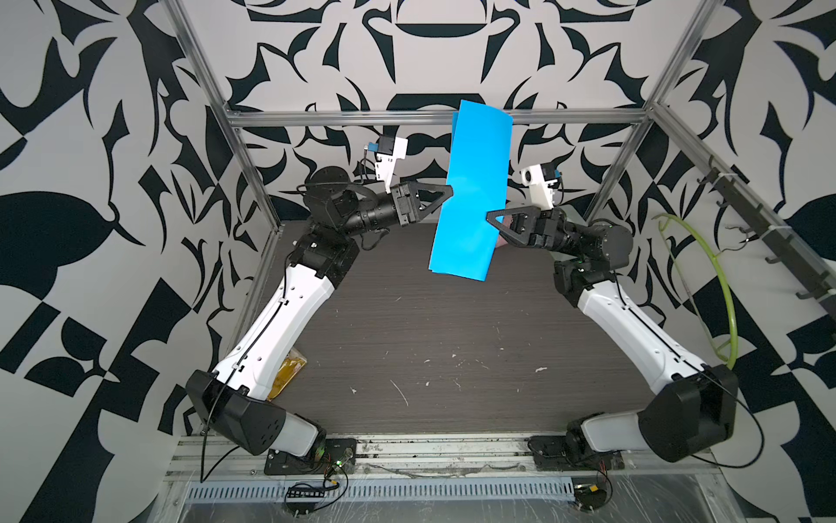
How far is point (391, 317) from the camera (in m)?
0.998
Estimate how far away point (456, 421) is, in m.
0.809
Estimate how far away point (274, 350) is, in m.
0.427
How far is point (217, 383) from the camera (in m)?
0.410
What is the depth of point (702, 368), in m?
0.434
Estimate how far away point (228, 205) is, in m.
0.982
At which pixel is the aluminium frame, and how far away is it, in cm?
(201, 456), 37.6 cm
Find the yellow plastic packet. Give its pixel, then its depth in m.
(291, 365), 0.878 m
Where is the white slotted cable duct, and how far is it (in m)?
(199, 494), 0.707 m
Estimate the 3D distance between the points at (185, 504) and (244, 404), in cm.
55.4
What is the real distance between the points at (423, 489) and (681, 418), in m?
0.538
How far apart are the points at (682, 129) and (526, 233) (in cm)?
61.4
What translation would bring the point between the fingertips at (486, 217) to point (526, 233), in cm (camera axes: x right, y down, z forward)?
6.5, 2.7, -0.8
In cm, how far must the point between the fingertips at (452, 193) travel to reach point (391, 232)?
12.4
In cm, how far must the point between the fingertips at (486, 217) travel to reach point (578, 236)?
16.0
